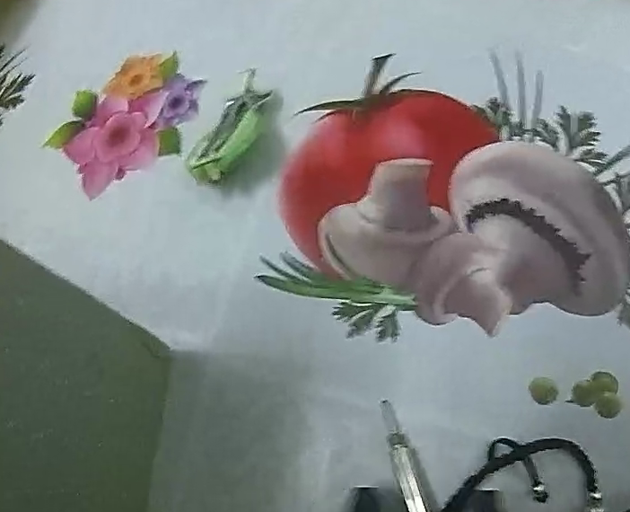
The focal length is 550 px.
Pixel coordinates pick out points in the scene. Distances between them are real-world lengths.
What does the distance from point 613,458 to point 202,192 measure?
0.133 meters

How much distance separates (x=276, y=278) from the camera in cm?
14.5

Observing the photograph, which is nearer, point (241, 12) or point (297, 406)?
point (297, 406)

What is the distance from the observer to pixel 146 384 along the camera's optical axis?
127 mm

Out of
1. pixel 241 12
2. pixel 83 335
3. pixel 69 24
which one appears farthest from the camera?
pixel 69 24

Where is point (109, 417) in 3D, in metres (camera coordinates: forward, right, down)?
(0.111, -0.046, 0.032)

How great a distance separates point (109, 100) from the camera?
0.182m

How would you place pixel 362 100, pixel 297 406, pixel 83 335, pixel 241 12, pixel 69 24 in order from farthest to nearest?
pixel 69 24 > pixel 241 12 > pixel 362 100 > pixel 297 406 > pixel 83 335

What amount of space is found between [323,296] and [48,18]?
0.189 meters

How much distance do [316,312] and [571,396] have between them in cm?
6.8

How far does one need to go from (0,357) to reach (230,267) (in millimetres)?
77

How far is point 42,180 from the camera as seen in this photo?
17.6 centimetres

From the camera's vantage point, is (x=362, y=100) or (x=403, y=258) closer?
(x=403, y=258)

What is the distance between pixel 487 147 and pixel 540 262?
0.122ft

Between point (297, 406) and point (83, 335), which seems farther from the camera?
point (297, 406)

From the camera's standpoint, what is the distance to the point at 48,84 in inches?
7.66

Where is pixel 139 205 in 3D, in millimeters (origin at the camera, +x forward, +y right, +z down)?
(162, -53, -17)

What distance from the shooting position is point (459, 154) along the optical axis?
0.151 m

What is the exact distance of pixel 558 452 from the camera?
11.8 centimetres

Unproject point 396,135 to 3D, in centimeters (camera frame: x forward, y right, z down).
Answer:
(15.6, 2.2, -3.5)

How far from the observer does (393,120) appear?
0.519ft

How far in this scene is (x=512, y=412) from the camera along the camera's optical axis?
0.123 meters

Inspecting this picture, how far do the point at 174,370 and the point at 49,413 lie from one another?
0.169 feet
